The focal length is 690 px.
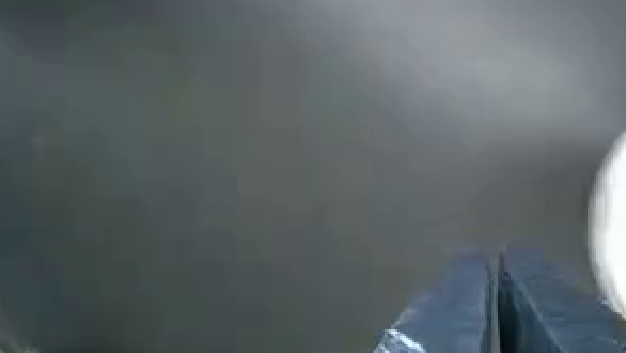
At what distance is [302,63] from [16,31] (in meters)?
0.15

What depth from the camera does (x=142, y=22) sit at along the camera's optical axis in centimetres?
31.5

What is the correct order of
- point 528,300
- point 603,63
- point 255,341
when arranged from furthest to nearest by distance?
point 255,341 → point 603,63 → point 528,300

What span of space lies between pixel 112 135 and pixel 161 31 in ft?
0.17

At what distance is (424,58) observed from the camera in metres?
0.25

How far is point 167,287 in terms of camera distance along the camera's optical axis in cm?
32.0

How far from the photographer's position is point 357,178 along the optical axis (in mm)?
271

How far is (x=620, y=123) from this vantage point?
0.727ft

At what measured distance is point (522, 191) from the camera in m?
0.24

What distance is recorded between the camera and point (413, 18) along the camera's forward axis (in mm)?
255

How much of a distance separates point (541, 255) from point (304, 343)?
0.11 m

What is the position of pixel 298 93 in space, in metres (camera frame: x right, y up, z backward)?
(-0.005, 0.033, -0.281)

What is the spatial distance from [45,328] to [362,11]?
21.6cm

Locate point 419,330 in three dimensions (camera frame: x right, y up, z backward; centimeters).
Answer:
(1.2, -1.7, -7.4)

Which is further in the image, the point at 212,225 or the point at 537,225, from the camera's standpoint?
the point at 212,225

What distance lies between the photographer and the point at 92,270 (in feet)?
1.11

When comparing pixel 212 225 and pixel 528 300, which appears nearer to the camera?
pixel 528 300

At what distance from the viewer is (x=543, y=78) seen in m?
0.23

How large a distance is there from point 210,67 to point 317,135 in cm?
5.7

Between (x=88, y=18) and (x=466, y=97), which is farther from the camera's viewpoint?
(x=88, y=18)

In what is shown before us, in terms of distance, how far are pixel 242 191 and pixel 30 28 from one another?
133 millimetres

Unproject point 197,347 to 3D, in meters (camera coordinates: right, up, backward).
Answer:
(-0.048, -0.074, -0.315)

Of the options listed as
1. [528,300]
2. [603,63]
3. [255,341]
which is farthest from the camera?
[255,341]
